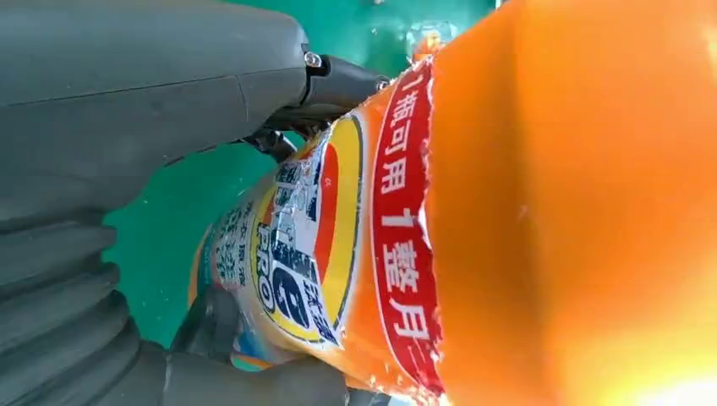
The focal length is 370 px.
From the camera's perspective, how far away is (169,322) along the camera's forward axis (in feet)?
0.926

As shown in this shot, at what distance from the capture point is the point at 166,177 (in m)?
0.251

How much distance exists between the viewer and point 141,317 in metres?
0.263

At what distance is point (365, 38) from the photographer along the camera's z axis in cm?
37.2

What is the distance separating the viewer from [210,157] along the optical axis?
0.274 metres

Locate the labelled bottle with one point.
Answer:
(549, 211)

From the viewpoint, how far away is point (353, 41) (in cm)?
35.9
